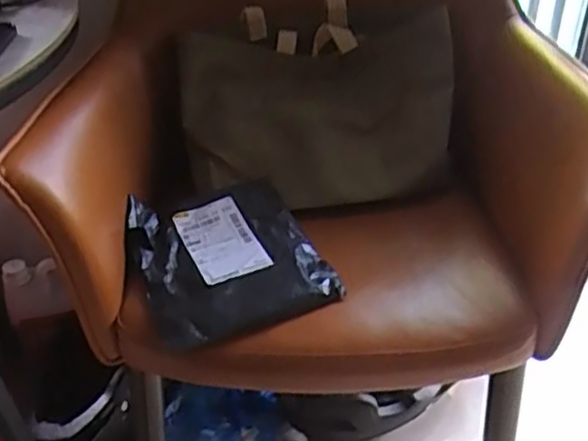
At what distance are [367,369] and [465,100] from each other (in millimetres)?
365

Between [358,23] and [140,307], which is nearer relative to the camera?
[140,307]

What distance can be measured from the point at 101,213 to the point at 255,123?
24.0 centimetres

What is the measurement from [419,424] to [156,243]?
1.822 feet

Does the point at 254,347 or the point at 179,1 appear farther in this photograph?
the point at 179,1

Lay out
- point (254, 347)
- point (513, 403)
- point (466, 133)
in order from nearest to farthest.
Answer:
point (254, 347), point (513, 403), point (466, 133)

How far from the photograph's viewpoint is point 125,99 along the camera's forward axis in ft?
2.66

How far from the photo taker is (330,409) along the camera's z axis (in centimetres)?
95.3

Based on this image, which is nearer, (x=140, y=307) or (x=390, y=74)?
(x=140, y=307)

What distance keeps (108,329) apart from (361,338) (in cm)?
25.8

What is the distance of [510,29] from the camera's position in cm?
81.3

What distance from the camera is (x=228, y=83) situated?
851 millimetres

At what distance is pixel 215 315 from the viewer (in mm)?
678

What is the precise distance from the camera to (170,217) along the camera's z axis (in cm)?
77.9

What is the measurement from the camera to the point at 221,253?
2.434 ft

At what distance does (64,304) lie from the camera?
1.12 metres

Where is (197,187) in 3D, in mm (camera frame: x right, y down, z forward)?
(-114, -39, 815)

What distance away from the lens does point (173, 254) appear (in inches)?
29.48

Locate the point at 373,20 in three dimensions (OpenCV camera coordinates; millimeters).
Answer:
(101, -254, 886)

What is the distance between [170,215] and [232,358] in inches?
7.93

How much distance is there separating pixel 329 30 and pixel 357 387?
462mm

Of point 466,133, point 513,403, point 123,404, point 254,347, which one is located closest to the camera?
point 254,347

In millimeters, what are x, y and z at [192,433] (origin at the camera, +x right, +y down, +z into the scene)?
(-150, 315, 1010)
